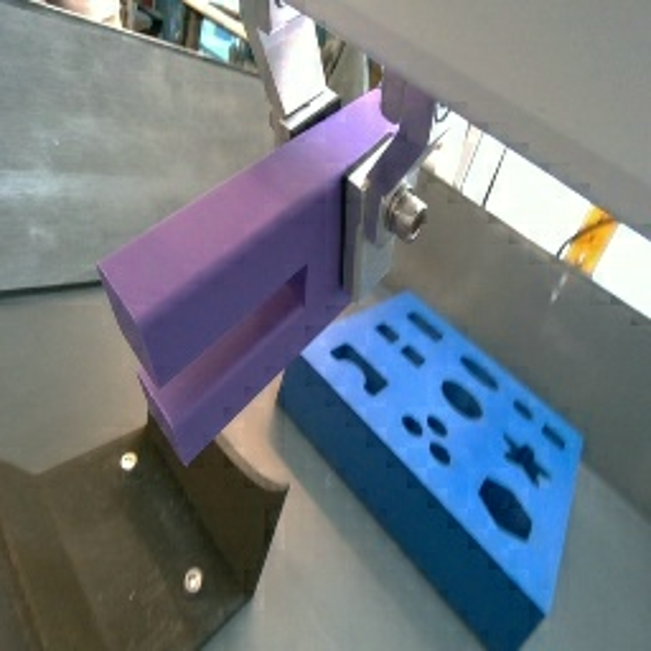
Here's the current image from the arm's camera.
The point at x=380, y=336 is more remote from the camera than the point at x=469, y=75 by 0.332 m.
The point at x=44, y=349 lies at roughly 0.306 m from the camera.
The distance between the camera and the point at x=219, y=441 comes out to 0.232 m.
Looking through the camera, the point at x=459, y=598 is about 0.278 m away.
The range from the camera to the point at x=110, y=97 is 0.413 m.
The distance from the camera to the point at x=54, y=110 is 0.372 m.
